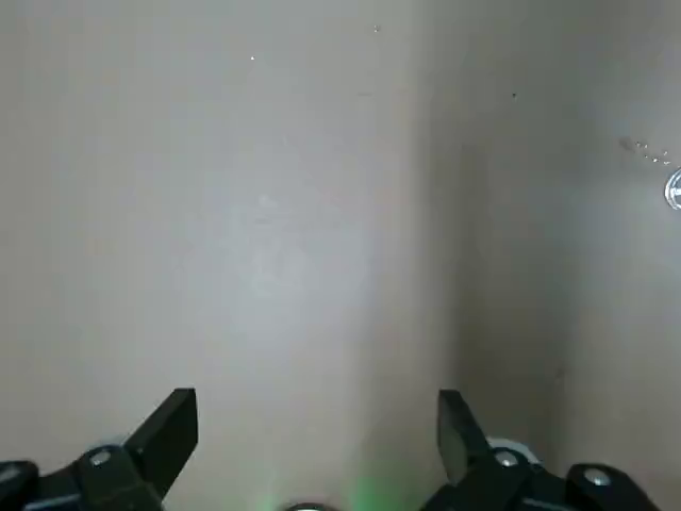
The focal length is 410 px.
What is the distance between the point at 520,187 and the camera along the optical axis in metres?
0.55

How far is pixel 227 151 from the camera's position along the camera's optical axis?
55.0 centimetres

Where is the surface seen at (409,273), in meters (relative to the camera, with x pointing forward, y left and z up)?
(0.581, -0.094, -0.016)

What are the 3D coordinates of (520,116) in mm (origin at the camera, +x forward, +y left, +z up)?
(524, -228, 185)

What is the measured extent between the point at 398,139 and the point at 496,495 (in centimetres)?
50.1

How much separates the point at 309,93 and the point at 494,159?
0.26 meters

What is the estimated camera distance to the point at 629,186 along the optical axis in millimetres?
540

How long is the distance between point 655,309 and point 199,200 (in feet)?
2.16

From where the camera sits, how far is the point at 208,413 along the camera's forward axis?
65.2cm

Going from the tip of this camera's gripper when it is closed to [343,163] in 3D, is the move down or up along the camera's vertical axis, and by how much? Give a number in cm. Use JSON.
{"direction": "up", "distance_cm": 18.1}

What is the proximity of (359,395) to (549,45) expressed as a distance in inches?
21.24

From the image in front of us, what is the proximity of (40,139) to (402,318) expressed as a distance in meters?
0.56

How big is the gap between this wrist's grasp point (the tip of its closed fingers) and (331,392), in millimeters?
500

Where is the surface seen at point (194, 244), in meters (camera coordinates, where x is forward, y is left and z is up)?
(0.584, 0.210, 0.024)

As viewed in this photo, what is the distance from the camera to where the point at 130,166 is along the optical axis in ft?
1.84

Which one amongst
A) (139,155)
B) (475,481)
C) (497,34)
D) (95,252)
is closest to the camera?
(475,481)

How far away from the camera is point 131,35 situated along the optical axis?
51.8 centimetres

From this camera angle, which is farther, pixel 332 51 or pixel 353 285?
pixel 353 285

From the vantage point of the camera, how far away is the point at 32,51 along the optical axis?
1.732 ft

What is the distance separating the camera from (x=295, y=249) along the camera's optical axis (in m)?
0.58

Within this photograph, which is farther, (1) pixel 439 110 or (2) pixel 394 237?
(2) pixel 394 237

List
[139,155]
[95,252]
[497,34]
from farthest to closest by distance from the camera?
1. [95,252]
2. [139,155]
3. [497,34]

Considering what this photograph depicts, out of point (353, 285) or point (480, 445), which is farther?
point (353, 285)

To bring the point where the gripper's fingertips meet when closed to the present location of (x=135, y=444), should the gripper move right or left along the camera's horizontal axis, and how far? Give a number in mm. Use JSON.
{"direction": "left", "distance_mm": 47}

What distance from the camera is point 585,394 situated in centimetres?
61.6

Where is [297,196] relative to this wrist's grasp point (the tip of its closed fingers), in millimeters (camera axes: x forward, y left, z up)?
(405, 53, 139)

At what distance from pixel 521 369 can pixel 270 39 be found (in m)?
0.57
